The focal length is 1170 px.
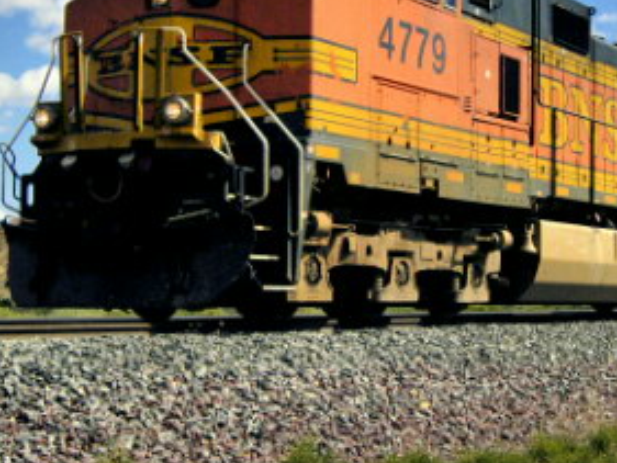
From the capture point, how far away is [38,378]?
688 centimetres

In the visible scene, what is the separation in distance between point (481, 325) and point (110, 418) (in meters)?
5.07

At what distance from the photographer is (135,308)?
10174mm

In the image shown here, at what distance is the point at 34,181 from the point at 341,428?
4.37 meters

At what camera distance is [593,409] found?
10.00 metres

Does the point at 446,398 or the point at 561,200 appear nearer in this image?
the point at 446,398

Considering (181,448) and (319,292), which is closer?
(181,448)

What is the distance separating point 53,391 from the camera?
6.77 metres

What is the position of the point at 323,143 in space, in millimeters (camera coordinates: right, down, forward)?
(134, -743, 9931)

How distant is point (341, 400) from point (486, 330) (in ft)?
9.86

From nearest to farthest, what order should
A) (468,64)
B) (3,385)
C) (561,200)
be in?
(3,385), (468,64), (561,200)

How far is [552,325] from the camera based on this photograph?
11817 millimetres

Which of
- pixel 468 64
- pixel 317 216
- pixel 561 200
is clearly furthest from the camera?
pixel 561 200

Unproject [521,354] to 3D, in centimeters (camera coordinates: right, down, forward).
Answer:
(187, 108, 1024)

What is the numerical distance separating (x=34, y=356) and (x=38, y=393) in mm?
551

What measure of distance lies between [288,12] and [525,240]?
4.52 meters

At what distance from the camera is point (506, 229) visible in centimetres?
1297

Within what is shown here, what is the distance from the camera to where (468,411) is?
891 cm

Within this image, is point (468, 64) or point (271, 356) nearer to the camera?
point (271, 356)

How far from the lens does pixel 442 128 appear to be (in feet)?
38.2

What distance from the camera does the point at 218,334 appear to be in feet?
28.3

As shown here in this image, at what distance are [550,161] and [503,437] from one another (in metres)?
5.64

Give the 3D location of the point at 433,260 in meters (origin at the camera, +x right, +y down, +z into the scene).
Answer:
(1.25, 0.29, 11.72)
